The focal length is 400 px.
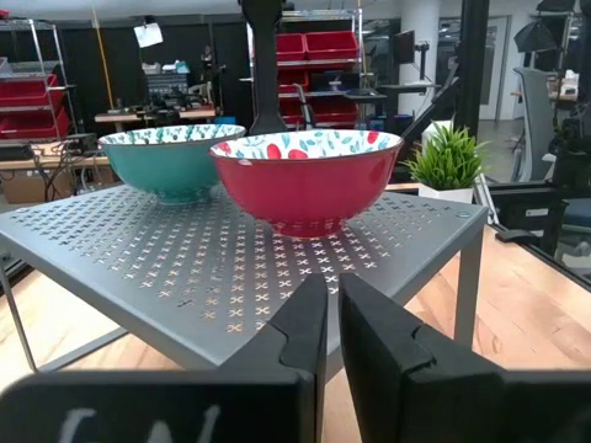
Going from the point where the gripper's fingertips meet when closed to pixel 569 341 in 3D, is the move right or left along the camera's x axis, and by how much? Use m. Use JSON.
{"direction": "right", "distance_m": 0.251}

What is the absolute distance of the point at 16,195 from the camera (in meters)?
2.419

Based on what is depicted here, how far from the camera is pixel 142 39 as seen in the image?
14.710ft

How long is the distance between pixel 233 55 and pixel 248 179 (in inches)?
184.97

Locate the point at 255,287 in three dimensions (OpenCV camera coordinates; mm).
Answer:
(-19, 31, 187)

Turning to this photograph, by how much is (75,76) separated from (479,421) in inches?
209.89

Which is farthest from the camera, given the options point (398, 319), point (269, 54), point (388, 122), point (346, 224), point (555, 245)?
point (388, 122)

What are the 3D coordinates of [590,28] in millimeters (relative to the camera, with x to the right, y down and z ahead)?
(543, -355, 726)

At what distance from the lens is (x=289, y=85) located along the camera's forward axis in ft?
13.629

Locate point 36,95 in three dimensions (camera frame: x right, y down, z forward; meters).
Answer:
(-2.486, -1.211, 3.809)

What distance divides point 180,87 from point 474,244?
15.607 ft

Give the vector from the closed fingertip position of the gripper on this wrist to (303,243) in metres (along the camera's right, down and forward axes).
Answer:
(-0.006, -0.007, 0.124)

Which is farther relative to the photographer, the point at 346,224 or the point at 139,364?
the point at 139,364

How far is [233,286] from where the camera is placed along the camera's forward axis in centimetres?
19.0

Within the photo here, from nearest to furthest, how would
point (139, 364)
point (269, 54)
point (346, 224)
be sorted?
point (346, 224)
point (139, 364)
point (269, 54)

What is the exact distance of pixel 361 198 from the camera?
206 millimetres

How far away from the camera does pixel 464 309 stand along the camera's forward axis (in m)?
0.308

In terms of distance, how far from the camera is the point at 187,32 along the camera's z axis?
14.822 ft

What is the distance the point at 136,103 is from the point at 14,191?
8.205 feet

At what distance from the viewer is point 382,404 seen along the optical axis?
0.070 m

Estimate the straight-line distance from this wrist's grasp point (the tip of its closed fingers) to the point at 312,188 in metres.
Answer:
0.090

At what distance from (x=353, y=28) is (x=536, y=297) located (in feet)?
14.869

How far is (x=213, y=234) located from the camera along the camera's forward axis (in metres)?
0.256

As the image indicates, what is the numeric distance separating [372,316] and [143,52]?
202.98 inches

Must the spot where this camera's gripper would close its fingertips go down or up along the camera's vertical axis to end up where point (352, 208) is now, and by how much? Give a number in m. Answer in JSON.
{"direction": "up", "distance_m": 0.027}

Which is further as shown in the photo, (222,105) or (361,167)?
(222,105)

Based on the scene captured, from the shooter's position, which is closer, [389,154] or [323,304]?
[323,304]
